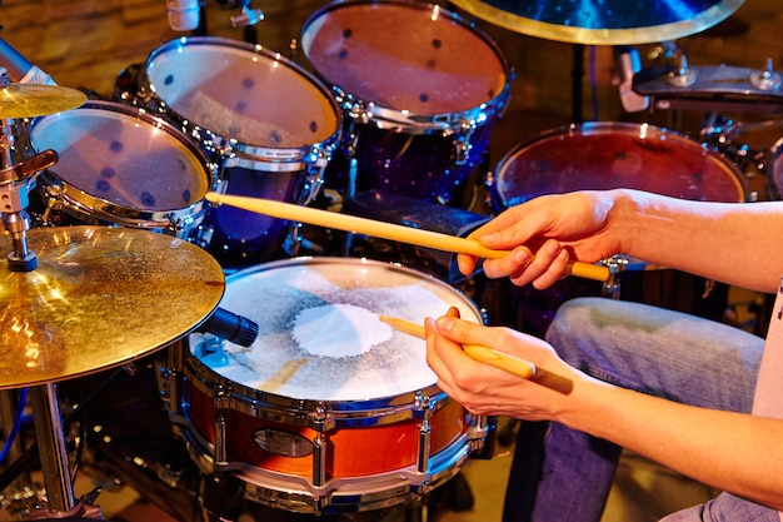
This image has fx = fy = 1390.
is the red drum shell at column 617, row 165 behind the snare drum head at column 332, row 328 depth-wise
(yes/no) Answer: yes
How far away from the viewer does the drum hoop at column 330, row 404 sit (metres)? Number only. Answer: 1.53
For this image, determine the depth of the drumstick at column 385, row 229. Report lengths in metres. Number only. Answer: 1.39
